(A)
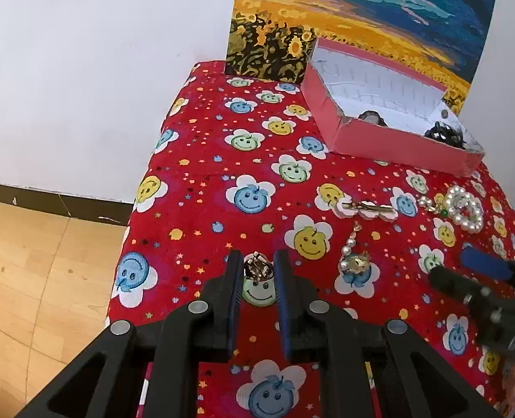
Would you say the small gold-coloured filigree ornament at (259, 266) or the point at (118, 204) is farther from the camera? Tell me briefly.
The more distant is the point at (118, 204).

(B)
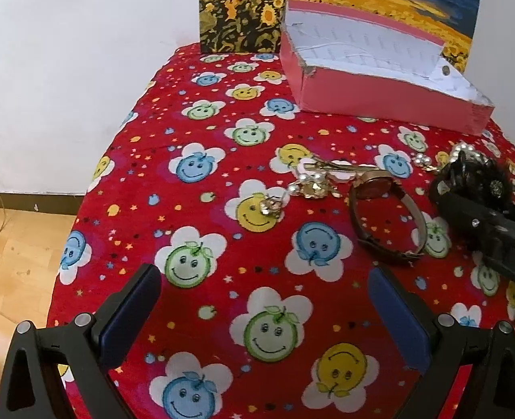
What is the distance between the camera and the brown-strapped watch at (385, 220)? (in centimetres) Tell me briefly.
15.4cm from the camera.

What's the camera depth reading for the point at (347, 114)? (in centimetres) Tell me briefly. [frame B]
Maybe 22.1cm.

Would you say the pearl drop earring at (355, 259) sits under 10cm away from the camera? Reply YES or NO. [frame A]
NO.

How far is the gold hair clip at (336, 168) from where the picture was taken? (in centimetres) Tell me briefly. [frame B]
I'd estimate 17.1cm.

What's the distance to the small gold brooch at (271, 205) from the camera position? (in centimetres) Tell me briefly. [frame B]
Roughly 15.8cm from the viewpoint.

